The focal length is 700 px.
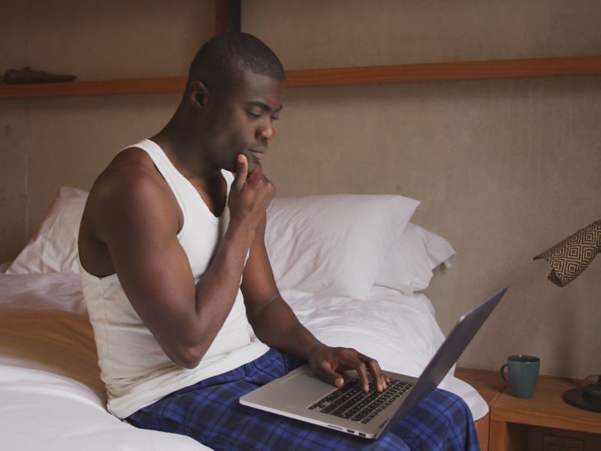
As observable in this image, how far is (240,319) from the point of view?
1282 millimetres

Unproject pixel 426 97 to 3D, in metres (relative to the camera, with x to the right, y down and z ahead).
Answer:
(0.44, -0.44, 2.43)

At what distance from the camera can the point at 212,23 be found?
9.07 feet

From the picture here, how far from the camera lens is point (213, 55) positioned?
1187mm

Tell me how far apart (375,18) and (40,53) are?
1.54 m

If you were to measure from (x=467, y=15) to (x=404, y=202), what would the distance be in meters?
0.67

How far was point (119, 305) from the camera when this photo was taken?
1147mm

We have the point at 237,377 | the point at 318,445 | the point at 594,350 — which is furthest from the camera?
the point at 594,350

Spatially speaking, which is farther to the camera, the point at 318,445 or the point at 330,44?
the point at 330,44

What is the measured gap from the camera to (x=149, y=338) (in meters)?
1.15

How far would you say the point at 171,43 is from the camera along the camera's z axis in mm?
2854

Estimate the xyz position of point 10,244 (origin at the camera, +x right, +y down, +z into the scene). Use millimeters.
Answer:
(-1324, 89, 3215)

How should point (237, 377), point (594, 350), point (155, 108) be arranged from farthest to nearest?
point (155, 108), point (594, 350), point (237, 377)

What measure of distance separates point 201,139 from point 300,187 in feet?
4.74

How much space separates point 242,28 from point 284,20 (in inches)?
7.0

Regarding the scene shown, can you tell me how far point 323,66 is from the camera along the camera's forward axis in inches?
102

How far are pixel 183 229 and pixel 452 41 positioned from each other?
1576 millimetres

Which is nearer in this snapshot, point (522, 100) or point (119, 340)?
point (119, 340)

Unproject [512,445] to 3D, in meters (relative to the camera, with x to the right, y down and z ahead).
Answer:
(0.60, 0.62, 1.99)

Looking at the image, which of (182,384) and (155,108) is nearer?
(182,384)

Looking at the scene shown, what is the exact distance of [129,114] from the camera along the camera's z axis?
9.53ft

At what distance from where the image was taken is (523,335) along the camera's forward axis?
2.35 metres

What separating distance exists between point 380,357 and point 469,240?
3.19ft
